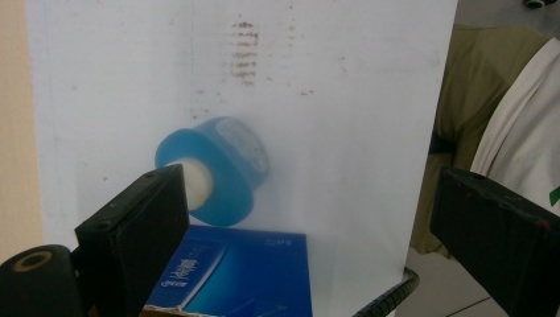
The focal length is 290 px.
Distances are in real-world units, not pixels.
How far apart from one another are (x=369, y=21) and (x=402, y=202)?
22.6cm

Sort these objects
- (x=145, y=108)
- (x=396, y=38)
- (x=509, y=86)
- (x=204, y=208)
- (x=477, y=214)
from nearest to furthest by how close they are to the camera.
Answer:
(x=477, y=214) → (x=204, y=208) → (x=396, y=38) → (x=145, y=108) → (x=509, y=86)

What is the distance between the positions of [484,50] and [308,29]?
0.282 meters

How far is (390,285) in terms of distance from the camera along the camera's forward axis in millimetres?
390

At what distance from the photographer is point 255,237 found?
0.364 m

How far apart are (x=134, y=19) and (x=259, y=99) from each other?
179 mm

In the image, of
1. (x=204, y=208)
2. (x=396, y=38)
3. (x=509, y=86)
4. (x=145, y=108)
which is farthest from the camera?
(x=509, y=86)

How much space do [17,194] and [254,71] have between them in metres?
0.367

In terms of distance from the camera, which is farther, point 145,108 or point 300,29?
point 145,108

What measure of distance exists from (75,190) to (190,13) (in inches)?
11.04

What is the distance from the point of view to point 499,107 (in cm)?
41.6

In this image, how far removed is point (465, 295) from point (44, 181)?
1409mm

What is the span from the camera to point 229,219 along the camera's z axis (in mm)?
217

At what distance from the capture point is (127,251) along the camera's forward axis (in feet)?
0.211

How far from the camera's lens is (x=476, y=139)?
453 mm

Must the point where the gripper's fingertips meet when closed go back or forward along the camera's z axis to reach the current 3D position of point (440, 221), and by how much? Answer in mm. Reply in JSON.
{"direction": "back", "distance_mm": 20}

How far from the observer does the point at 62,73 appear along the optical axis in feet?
1.172

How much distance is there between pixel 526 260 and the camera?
0.206 ft

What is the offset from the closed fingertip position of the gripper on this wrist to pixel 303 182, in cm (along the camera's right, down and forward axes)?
(2.1, 2.5, 25.7)

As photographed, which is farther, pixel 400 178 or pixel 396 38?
pixel 400 178

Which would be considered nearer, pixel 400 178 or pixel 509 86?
pixel 400 178

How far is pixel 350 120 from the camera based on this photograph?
35.2 centimetres

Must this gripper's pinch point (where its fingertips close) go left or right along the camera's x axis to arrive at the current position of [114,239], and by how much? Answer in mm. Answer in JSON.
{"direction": "left", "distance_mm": 45}

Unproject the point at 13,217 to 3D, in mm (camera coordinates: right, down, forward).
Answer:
(-370, 82, 397)

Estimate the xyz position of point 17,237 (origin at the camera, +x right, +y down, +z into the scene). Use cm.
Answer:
(-37.0, 11.1, 40.2)

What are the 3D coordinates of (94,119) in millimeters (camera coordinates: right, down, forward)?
(-238, -50, 367)

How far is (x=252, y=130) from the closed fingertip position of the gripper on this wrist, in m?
0.254
